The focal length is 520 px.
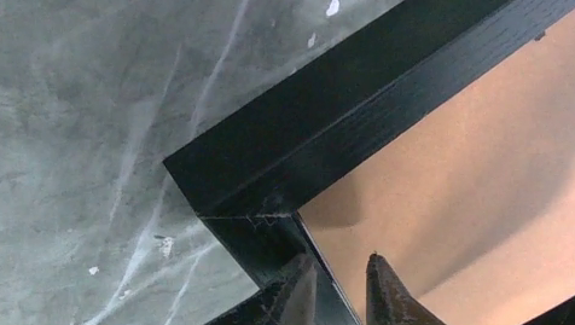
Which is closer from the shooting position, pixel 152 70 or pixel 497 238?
pixel 152 70

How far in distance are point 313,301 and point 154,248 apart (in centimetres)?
4.8

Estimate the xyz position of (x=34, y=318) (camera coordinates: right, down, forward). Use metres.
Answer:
(-0.067, 0.042, 0.147)

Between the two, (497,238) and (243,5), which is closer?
(243,5)

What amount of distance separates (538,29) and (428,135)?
4.8cm

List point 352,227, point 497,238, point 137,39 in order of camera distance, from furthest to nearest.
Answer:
point 497,238 > point 352,227 > point 137,39

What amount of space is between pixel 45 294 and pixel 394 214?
4.46 inches

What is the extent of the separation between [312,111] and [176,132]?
35 mm

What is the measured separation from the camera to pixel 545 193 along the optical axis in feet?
0.806

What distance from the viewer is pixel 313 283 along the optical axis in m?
0.148

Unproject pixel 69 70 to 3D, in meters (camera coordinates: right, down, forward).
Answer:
(-0.045, -0.019, 0.118)

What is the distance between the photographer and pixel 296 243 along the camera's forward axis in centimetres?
14.5

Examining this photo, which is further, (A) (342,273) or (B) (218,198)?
(A) (342,273)

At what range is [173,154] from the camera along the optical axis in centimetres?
14.1

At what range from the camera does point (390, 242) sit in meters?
0.197

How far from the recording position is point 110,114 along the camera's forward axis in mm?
127

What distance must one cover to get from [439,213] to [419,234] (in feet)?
0.039

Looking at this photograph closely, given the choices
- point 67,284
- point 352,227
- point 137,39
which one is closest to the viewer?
point 137,39

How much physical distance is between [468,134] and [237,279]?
98 mm

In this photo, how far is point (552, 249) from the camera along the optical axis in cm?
29.0

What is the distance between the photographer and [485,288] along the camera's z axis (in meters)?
0.271

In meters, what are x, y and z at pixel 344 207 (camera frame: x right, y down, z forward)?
(0.019, 0.015, 0.171)

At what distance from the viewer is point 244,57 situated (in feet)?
0.448
